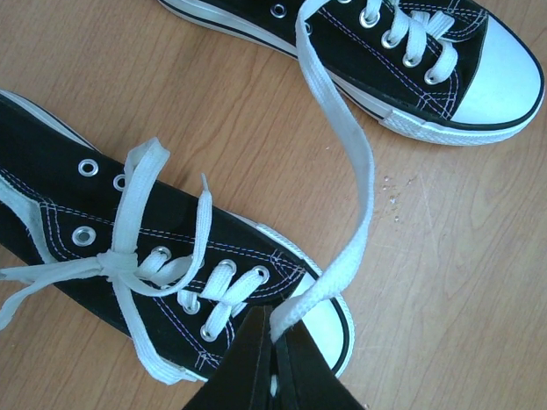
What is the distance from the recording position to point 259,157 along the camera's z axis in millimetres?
213

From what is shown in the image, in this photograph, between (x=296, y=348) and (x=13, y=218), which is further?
(x=13, y=218)

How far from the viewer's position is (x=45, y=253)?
0.495 ft

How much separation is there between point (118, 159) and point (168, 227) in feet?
0.196

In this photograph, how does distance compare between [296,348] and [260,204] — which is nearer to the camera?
[296,348]

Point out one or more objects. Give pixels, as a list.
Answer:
- white lace [359,168]

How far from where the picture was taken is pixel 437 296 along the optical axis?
23.3 centimetres

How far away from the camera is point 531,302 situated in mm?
245

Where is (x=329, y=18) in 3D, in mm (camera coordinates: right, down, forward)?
(28, -94, 172)

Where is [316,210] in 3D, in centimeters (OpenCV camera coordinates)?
(2.7, 0.3, 21.9)

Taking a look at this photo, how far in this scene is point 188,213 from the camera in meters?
0.176

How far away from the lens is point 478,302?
0.238 meters

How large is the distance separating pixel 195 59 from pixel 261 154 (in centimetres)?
7.0

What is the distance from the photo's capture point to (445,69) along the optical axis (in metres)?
0.179

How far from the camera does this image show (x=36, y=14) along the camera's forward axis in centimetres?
19.2

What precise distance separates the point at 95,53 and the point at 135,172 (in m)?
0.102

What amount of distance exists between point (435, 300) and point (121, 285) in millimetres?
198

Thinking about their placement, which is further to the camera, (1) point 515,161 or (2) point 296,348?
(1) point 515,161
